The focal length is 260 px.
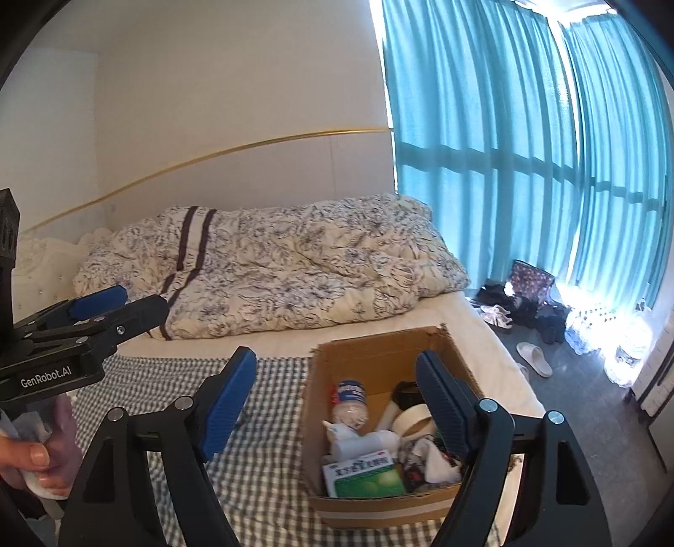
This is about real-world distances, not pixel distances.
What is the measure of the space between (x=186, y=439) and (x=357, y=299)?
63.4 centimetres

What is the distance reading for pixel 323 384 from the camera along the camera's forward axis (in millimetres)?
413

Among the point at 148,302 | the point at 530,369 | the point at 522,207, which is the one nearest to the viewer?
the point at 148,302

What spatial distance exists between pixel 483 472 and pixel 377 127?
1446 mm

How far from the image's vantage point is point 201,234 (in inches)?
40.96

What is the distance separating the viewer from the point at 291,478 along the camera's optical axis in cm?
33.5

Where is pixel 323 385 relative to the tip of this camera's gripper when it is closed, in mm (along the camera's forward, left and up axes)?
(282, 23, -135)

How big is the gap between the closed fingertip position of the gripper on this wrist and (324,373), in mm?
328

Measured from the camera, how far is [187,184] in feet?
4.201

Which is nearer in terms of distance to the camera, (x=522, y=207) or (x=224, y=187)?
(x=224, y=187)

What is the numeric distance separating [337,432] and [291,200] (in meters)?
1.237

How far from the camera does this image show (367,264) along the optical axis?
772 mm

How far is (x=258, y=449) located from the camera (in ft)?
1.285

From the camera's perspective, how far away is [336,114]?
45.60 inches

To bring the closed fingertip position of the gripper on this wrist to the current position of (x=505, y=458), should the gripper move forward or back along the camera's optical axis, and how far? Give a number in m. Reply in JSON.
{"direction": "back", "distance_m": 0.076}

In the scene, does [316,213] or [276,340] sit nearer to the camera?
[276,340]

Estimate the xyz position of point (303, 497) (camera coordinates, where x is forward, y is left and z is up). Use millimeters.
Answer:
(300, 52, -335)

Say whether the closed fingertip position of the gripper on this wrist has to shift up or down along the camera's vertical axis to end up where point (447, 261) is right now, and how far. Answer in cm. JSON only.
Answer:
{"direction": "up", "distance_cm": 10.2}

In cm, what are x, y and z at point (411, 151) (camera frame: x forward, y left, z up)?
(129.6, -42.4, 74.2)

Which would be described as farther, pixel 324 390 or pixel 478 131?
pixel 478 131

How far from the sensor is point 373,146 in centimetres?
123.0

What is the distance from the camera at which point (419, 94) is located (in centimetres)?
112.9

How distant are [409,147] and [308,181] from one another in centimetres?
60.3

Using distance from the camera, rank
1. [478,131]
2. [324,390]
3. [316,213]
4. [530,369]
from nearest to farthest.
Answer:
1. [324,390]
2. [316,213]
3. [530,369]
4. [478,131]

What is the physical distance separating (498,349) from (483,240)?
1246 mm

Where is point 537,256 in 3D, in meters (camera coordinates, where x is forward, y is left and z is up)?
(1.602, -1.589, 0.210)

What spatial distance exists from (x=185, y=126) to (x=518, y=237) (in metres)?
2.341
